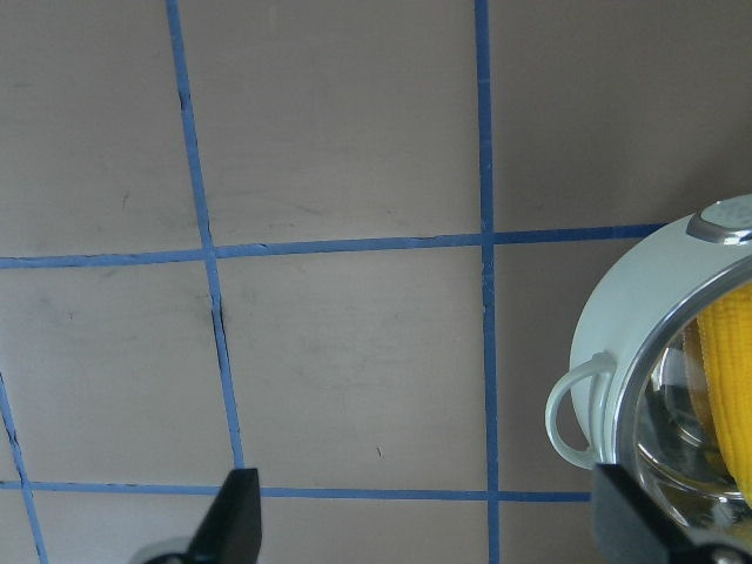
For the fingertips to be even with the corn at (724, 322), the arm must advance seven inches.
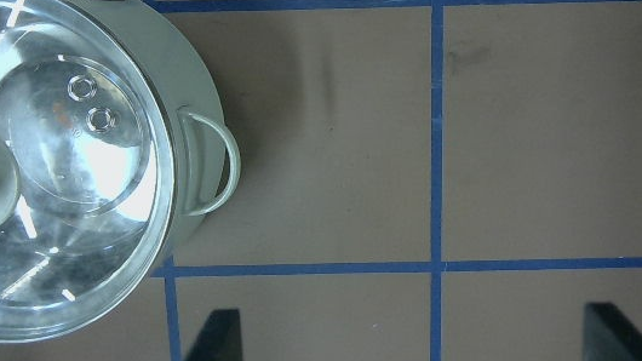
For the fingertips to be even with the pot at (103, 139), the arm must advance eleven inches.
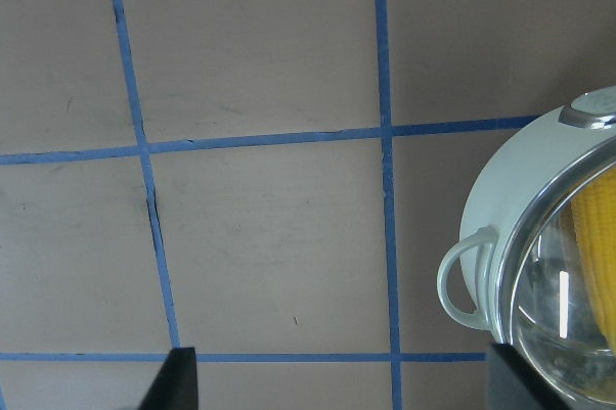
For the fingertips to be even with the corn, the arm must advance seven inches.
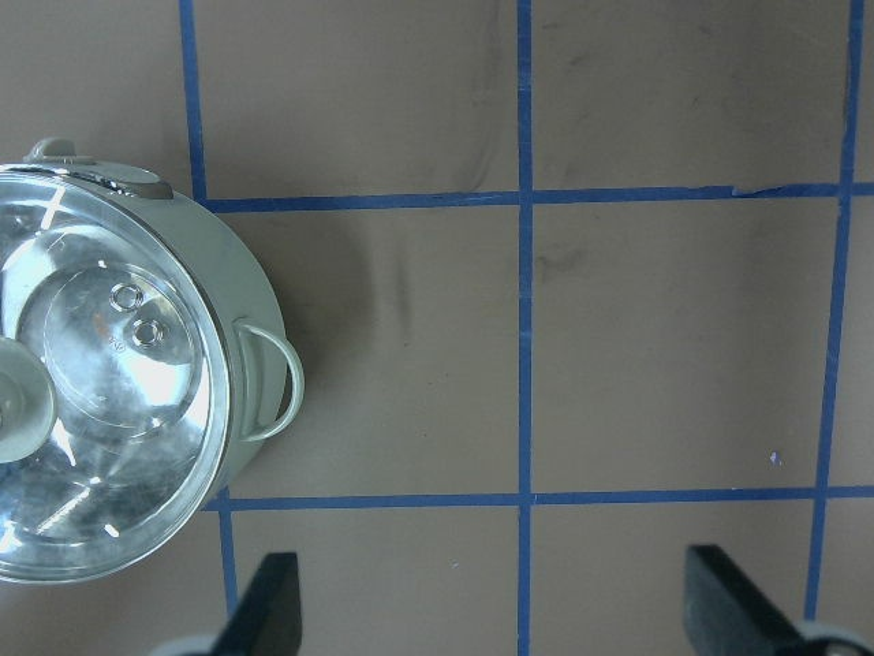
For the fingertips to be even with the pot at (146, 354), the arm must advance eleven inches.
